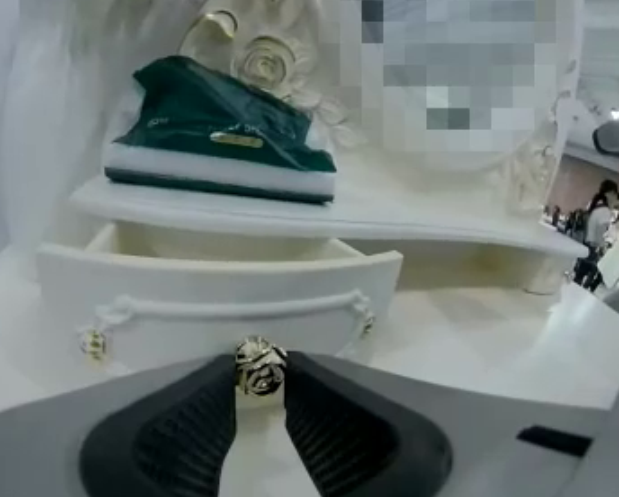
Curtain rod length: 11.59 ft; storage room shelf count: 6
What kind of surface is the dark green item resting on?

It is resting on the white top of a dressing table with carved floral decoration.

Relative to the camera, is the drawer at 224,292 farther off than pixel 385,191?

Nope

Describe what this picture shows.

A gripper with black fingers is at a metallic rose-shaped knob in front of an open white drawer, with a dark green and white package on the ornate white furniture above it.

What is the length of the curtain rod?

11.59 ft

